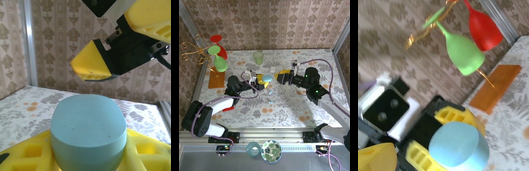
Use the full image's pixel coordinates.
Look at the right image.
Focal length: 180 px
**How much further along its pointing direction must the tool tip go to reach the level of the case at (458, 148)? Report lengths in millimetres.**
36 mm

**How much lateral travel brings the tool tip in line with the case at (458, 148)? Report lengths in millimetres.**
left 9 mm

